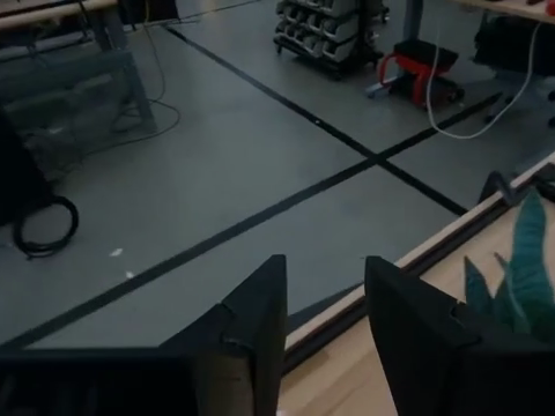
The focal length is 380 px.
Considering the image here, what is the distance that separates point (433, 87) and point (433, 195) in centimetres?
125.4

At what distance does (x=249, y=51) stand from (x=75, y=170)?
87.37 inches

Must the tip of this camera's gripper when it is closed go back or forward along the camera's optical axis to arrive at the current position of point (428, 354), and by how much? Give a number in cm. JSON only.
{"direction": "back", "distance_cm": 4.3}

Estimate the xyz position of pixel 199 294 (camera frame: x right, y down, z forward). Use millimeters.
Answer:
(-338, 375, 1642)

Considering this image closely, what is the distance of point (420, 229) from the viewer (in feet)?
6.069

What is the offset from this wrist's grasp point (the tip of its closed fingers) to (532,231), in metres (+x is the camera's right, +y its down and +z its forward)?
(0.208, 0.000, 0.207)

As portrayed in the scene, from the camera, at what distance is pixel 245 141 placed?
2.608 m

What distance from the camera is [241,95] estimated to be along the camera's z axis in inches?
123.99

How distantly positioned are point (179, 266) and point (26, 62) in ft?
6.080

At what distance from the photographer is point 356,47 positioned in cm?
341.8

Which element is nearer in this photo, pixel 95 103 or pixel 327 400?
pixel 327 400

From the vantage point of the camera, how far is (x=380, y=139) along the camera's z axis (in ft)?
8.323

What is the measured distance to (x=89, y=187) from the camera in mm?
2317

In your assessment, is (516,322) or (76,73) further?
(76,73)

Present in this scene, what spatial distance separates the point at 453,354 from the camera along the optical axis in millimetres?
57

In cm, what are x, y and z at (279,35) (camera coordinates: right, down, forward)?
(2.1, -175.7, 381.4)

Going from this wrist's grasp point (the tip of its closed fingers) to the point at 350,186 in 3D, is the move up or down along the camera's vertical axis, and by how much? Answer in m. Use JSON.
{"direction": "up", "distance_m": 0.143}

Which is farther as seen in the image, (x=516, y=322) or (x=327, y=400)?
(x=327, y=400)

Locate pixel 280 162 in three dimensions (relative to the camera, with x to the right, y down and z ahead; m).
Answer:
(0.021, -0.289, 2.385)

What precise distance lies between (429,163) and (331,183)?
2.141ft

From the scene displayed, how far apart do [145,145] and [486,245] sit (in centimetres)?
247.7

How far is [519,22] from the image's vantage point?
2107 millimetres

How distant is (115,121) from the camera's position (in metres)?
2.934

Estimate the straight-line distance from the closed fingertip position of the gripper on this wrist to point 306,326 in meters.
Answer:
0.413

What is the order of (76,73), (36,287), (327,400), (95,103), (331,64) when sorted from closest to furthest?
(327,400) < (36,287) < (76,73) < (95,103) < (331,64)

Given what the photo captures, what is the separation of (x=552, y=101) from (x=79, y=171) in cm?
339.2

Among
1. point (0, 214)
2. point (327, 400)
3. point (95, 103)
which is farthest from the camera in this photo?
point (95, 103)
